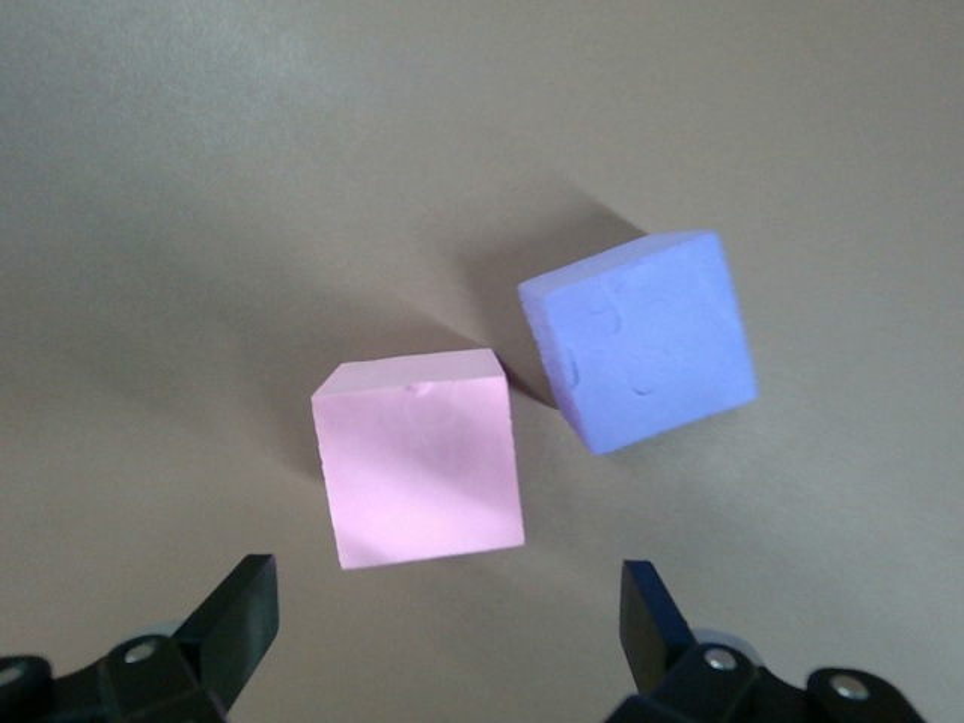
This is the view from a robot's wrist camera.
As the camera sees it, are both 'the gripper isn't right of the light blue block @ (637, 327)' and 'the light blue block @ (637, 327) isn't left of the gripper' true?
Yes
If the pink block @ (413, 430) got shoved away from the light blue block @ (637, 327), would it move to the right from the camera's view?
No
